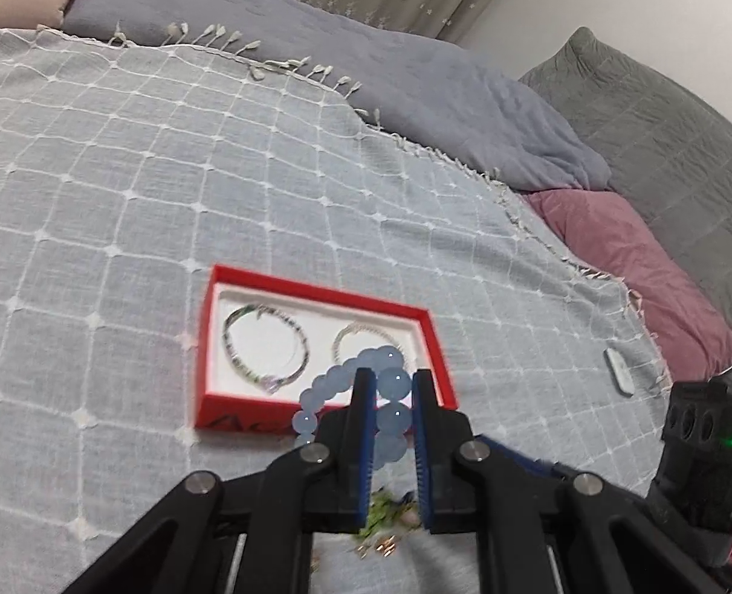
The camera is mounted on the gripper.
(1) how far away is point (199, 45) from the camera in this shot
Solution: 0.479 meters
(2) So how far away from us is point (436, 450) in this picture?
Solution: 0.084 meters
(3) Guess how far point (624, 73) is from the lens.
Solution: 0.981 meters
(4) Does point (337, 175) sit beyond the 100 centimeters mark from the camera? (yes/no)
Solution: No
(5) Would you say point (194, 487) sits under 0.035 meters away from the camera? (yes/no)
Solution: No
